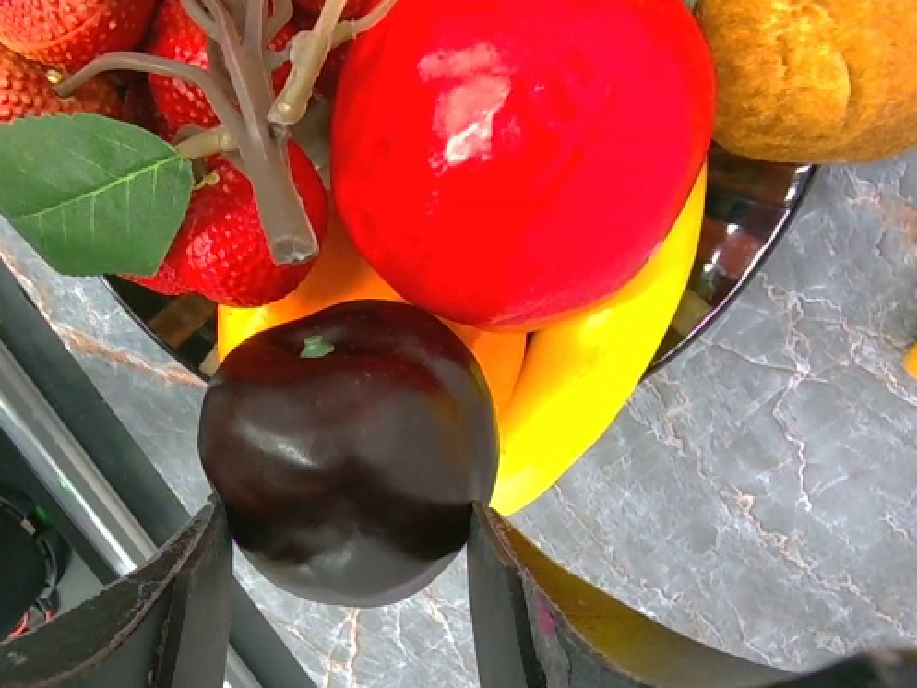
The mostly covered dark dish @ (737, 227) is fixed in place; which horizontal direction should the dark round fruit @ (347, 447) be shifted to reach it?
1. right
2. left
1.
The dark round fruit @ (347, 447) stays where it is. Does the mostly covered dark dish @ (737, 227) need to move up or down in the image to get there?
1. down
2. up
1.
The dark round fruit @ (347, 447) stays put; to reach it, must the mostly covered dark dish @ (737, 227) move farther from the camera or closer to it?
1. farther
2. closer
2.
